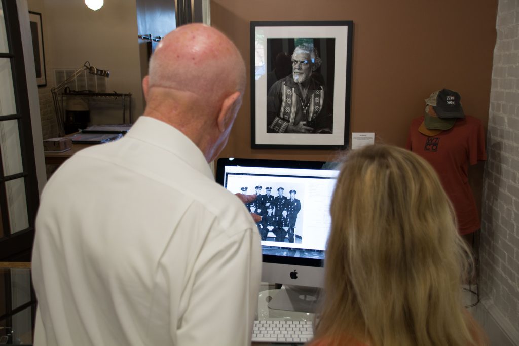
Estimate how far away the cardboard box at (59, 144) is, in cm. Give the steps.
Endpoints: (43, 144), (72, 144)
Physical size ≈ 25.9 cm
Size in the image = 72 − 43 = 29 px
Focal length ≈ 460 px
Distance = focal length × physical size ÷ size in the image = 460 × 25.9 ÷ 29 = 410.8 cm
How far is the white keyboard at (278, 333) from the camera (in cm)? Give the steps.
Endpoints: (252, 331), (313, 332)
Physical size ≈ 18.9 cm
Size in the image = √((313 − 252)² + (332 − 331)²) = 61 px
Distance = focal length × physical size ÷ size in the image = 460 × 18.9 ÷ 61 = 142.5 cm
